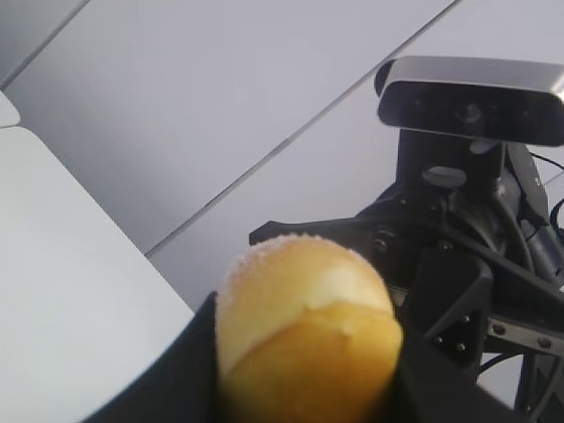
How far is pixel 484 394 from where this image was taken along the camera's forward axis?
0.256 ft

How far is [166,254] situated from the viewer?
981mm

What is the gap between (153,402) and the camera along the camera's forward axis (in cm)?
7.5

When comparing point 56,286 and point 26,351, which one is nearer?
point 26,351

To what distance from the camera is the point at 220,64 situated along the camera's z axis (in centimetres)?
85.0

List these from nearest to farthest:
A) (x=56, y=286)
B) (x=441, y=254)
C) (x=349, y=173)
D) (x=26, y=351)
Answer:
(x=441, y=254) → (x=26, y=351) → (x=56, y=286) → (x=349, y=173)

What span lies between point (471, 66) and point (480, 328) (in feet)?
0.336

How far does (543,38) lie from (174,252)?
0.735 m

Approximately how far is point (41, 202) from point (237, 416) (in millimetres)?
704

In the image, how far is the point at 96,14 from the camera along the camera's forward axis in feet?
2.820

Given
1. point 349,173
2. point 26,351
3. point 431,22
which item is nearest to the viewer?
point 26,351

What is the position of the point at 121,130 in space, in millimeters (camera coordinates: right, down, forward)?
(-296, -150, 917)

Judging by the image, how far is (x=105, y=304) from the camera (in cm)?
68.2

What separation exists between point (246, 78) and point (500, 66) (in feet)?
2.289

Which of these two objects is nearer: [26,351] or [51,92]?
[26,351]

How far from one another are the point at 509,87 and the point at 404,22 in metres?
0.659

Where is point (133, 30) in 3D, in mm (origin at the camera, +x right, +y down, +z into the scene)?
(-257, -313, 857)

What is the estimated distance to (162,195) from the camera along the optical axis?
94.4 cm

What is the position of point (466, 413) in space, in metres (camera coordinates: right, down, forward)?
(0.026, 0.029, 0.071)

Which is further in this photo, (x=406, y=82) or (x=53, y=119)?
(x=53, y=119)

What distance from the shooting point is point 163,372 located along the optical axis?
84 mm

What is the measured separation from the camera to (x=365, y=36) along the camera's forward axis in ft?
2.609

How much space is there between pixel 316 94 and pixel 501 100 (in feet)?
2.201
